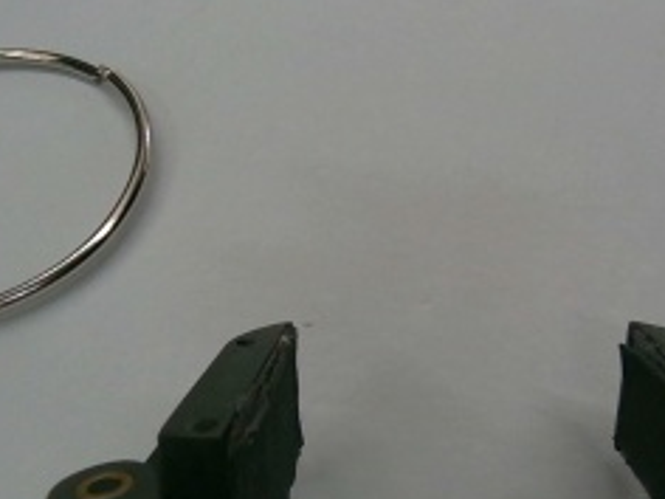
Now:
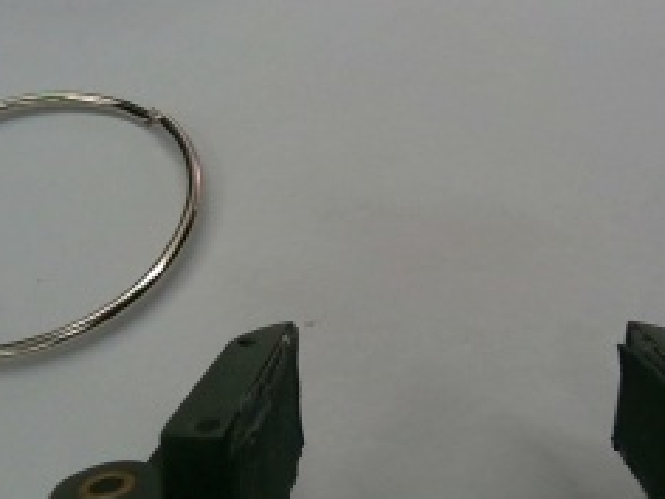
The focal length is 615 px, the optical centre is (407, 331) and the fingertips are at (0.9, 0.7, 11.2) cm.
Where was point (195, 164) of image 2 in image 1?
[145, 122]
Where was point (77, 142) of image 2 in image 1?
[21, 101]
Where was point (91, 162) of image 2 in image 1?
[36, 121]
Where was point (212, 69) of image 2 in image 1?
[165, 24]
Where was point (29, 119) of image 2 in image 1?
out of view
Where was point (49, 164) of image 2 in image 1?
out of view
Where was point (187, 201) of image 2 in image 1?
[136, 161]
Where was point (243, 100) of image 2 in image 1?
[198, 56]
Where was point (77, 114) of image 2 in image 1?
[21, 72]
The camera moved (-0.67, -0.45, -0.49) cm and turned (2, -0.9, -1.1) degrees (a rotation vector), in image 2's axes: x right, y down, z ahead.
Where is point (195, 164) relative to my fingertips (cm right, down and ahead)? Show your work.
In image 1: (145, 122)
Lens distortion: small
Without the rotation = (145, 122) rotated by (-2, 0.9, 1.1) degrees = (163, 142)
Disparity in x = 163 − 195 = -32 px
Pixels from centre = 163 − 407 = -244 px
Depth = (focal length × move right − pixels from centre × move ahead) / disparity = (615 × (-0.67) − (-244) × (-0.49)) / (-32) = (-412.05 − 119.56) / (-32) = -531.61 / (-32) = 16.6 cm
Right of the camera = (x − centre x) × depth / focal length = (195 − 407) × 16.6 / 615 = -5.7 cm
Down from the camera = (y − centre y) × depth / focal length = (164 − 331) × 16.6 / 615 = -4.5 cm
From the fingertips = (right, down, depth) − fingertips = (-5.7, -4.5, 16.6) − (0.9, 0.7, 11.2) = (-6.6, -5.2, 5.4) cm
Between the fingers? no
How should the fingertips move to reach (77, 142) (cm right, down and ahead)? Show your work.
In image 1: (21, 101)
Lens distortion: small
Without the rotation = (21, 101) rotated by (-2, 0.9, 1.1) degrees = (43, 120)
Disparity in x = 43 − 77 = -34 px
Pixels from centre = 43 − 407 = -364 px
Depth = (focal length × move right − pixels from centre × move ahead) / disparity = (615 × (-0.67) − (-364) × (-0.49)) / (-34) = (-412.05 − 178.36) / (-34) = -590.41 / (-34) = 17.4 cm
Right of the camera = (x − centre x) × depth / focal length = (77 − 407) × 17.4 / 615 = -9.3 cm
Down from the camera = (y − centre y) × depth / focal length = (142 − 331) × 17.4 / 615 = -5.3 cm
From the fingertips = (right, down, depth) − fingertips = (-9.3, -5.3, 17.4) − (0.9, 0.7, 11.2) = (-10.2, -6.0, 6.2) cm
Between the fingers? no
